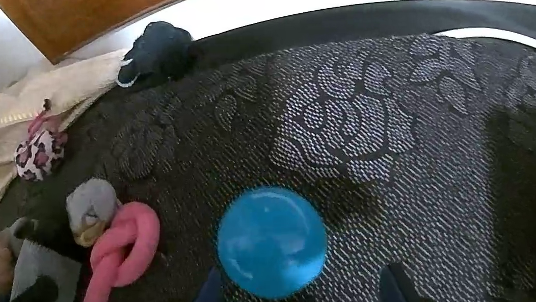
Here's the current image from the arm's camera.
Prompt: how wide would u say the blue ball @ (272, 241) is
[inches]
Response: 2.0

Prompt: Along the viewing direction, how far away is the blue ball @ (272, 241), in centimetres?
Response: 13.2

